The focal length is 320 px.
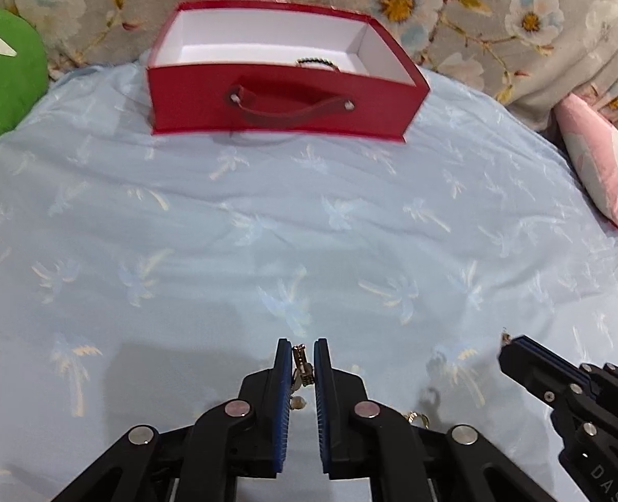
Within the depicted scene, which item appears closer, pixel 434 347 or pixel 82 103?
pixel 434 347

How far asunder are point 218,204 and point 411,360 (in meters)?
0.195

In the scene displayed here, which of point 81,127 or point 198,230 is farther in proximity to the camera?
point 81,127

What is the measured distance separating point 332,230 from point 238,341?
0.406 ft

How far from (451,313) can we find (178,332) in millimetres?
203

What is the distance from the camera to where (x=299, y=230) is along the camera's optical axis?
0.848ft

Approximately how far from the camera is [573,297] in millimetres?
279

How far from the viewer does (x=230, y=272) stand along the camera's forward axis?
21.9cm

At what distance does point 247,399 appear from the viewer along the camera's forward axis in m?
0.082

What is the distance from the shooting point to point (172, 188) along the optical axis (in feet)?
0.868

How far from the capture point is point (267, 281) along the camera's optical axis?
22.0 cm

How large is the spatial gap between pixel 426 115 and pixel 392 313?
39.1 centimetres

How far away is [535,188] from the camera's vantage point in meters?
0.435

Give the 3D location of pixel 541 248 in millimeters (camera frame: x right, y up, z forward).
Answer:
(296, 7, 324)

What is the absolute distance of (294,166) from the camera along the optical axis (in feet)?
1.044

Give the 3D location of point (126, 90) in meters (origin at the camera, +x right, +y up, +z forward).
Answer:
(-0.257, 0.233, 0.353)
